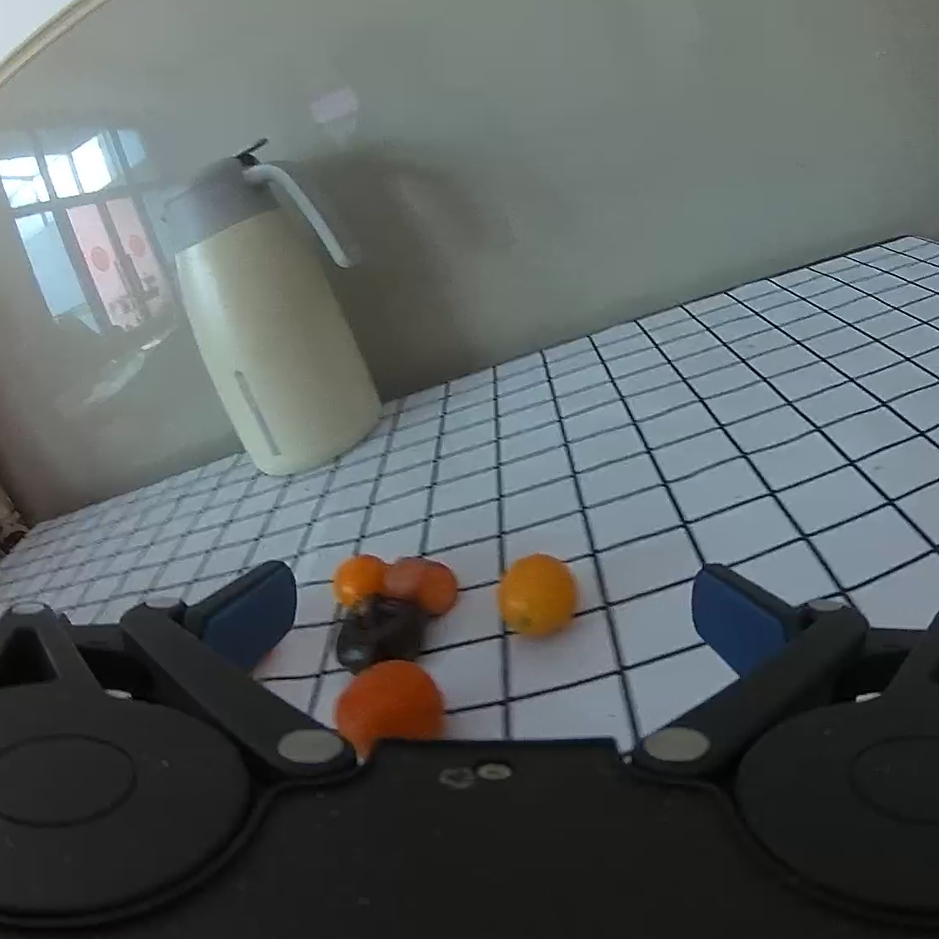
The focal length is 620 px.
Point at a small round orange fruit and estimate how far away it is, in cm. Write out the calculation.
Position in the image: (536, 591)
Endpoints: (536, 554), (536, 635)
Span in pixels = 635 - 554 = 81 px
True span ≈ 3.4 cm
Distance = focal length · true span / span in pixels = 620 · 3.4 / 81 = 26.0 cm
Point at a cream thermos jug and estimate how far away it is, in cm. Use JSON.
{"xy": [277, 342], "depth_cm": 47.4}
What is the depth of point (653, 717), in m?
0.198
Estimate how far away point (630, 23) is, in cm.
49.1
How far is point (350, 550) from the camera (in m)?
0.378
